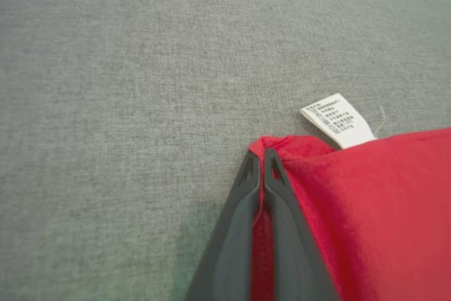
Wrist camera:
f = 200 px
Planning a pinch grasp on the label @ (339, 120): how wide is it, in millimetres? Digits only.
30
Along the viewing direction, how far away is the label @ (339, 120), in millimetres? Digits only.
102
